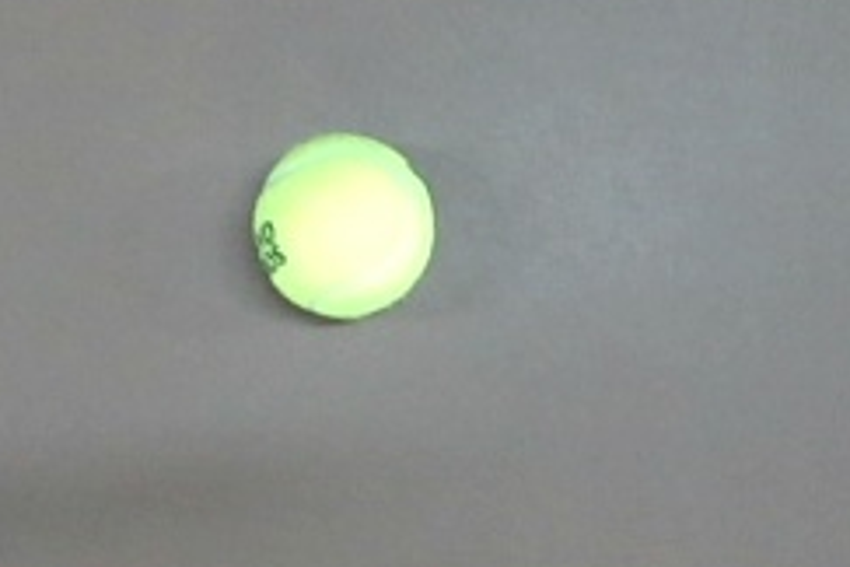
Q1. What's the depth of the yellow-green tennis ball at pixel <341, 222> in this frame (m)? Format: JSON
A1. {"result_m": 0.484}

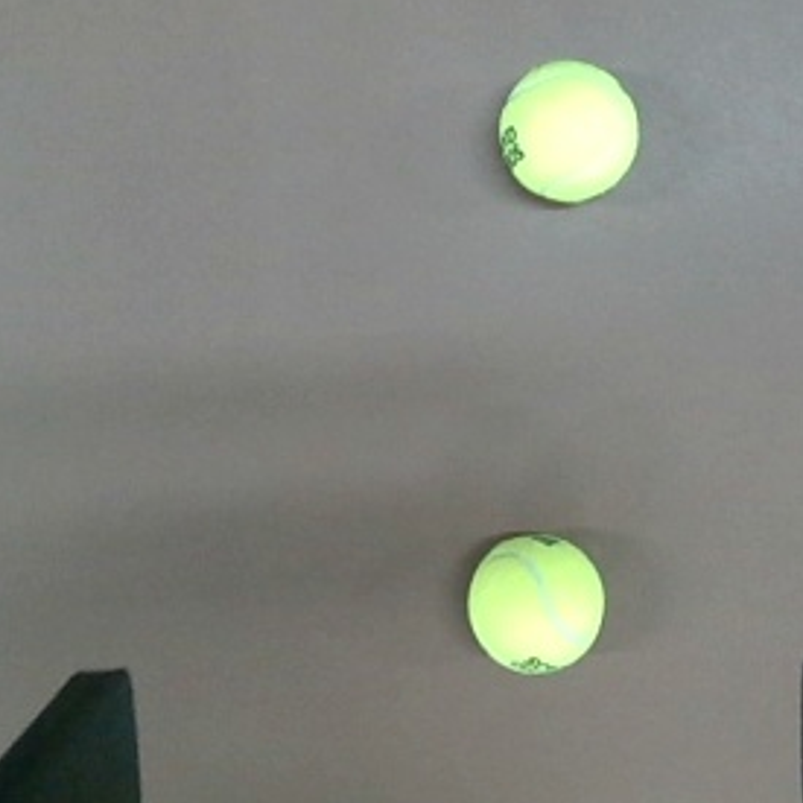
Q2. What's the depth of the yellow-green tennis ball at pixel <532, 605> in this frame (m)? Format: JSON
A2. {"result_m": 0.537}

